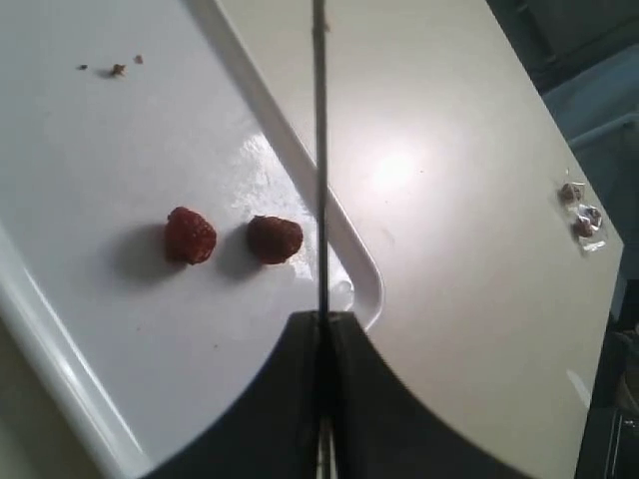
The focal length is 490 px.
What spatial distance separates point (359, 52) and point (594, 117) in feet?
5.459

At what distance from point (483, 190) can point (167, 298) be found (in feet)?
1.205

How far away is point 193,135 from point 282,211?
67 millimetres

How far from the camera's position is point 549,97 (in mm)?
2006

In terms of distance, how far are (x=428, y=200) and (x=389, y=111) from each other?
0.085 meters

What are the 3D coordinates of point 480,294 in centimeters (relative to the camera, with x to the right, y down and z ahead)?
(13.8, 6.6, 41.9)

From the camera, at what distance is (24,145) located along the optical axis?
208 mm

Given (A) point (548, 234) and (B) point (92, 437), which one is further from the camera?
(A) point (548, 234)

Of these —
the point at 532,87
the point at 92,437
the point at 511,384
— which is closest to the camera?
the point at 92,437

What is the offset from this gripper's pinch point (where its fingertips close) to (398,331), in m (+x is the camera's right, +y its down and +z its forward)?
(0.053, 0.045, 0.212)

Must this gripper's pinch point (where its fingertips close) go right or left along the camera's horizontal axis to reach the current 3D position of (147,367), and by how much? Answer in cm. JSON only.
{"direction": "left", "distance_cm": 7.4}

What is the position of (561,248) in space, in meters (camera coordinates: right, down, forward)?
(0.285, 0.037, 0.580)

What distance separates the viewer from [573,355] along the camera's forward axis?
0.496 meters

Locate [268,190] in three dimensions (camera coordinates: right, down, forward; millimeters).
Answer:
(-30, -16, 294)

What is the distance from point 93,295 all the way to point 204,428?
0.075 meters

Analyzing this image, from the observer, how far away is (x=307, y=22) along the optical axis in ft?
1.298

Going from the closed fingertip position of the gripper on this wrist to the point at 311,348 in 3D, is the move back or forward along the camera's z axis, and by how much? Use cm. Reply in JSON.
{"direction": "back", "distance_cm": 2.4}

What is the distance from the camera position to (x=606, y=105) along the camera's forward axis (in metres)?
1.773

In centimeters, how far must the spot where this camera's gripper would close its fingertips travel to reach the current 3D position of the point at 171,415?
12.1

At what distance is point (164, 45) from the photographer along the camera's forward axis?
281mm

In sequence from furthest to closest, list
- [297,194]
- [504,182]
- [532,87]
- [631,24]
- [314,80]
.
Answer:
1. [631,24]
2. [532,87]
3. [504,182]
4. [314,80]
5. [297,194]

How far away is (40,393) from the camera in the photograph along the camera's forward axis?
18.1cm

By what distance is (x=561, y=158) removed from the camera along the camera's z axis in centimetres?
70.3

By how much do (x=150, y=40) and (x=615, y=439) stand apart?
1.578ft

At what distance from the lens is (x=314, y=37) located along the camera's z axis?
0.393 m

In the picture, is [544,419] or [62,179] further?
[544,419]

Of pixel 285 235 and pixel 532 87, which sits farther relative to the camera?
pixel 532 87
